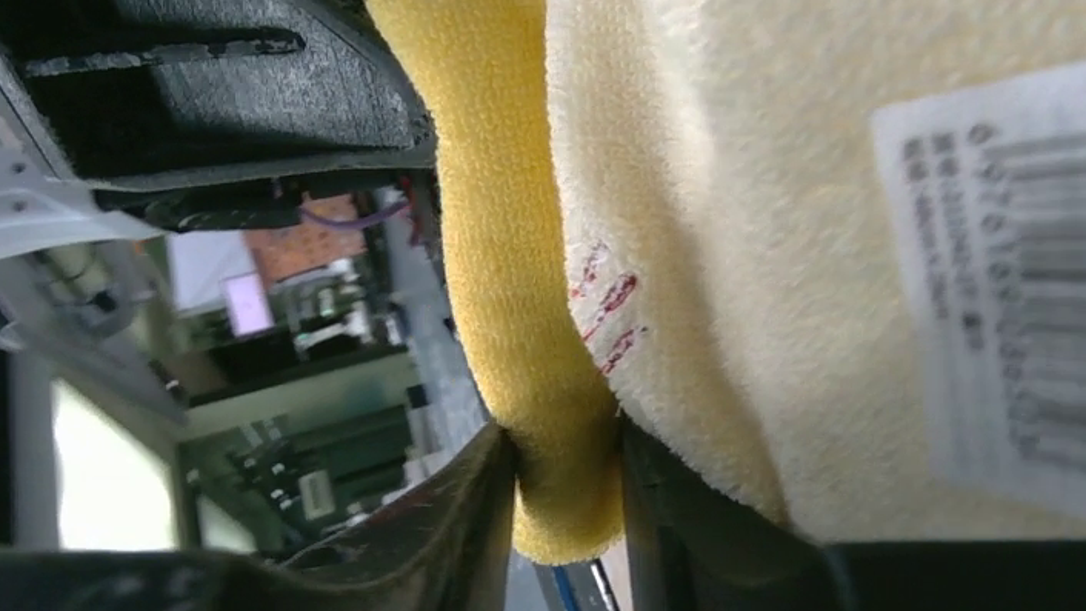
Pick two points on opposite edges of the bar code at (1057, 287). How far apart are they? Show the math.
Actual span: about 3.9 cm
Edge pixels: (1057, 70), (1057, 510)
Span in pixels = 510 - 70 = 440 px
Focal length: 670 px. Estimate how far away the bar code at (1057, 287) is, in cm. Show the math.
Distance = focal length * actual span / span in pixels = 670 * 3.9 / 440 = 5.9 cm
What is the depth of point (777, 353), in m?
0.09
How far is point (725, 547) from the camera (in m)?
0.08
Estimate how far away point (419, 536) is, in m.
0.08
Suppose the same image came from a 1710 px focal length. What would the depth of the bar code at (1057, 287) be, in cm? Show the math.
Distance = focal length * actual span / span in pixels = 1710 * 3.9 / 440 = 15.2 cm
